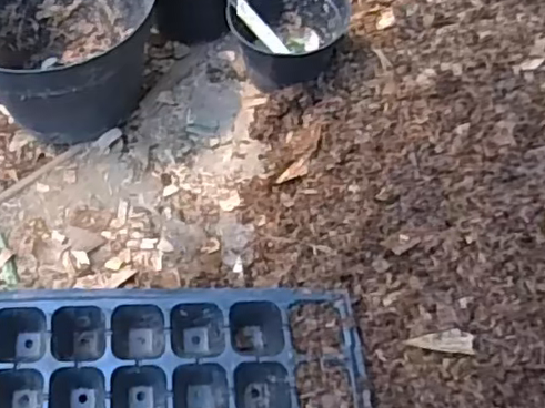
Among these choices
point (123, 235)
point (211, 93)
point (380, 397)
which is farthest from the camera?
point (211, 93)

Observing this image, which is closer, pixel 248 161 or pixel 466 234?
pixel 466 234

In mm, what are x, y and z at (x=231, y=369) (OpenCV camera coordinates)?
(-38, 140, 593)

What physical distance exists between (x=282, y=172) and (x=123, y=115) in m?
0.183

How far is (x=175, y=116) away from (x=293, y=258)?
0.734ft

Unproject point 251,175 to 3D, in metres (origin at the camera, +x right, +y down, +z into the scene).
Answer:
(-0.025, -0.031, 0.730)

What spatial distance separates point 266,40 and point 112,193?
249 millimetres

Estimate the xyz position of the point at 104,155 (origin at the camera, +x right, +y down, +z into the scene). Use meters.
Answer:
(-0.184, -0.053, 0.722)

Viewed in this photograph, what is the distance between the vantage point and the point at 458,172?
2.153ft

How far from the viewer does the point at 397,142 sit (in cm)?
67.1

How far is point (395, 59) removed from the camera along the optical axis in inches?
30.06

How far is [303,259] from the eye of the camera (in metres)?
0.650

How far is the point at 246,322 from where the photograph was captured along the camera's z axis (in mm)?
648

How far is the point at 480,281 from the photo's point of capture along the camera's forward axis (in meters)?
0.621

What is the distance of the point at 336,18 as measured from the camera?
773 mm

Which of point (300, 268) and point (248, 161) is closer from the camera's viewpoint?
point (300, 268)

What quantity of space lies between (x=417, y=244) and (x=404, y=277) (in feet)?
0.114

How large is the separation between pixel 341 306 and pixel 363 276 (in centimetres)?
4.5

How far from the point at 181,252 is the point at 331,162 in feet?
0.585

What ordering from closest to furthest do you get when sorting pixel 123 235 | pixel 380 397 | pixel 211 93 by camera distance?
pixel 380 397
pixel 123 235
pixel 211 93

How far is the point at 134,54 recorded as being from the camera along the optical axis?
2.165 feet

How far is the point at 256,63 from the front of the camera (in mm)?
763
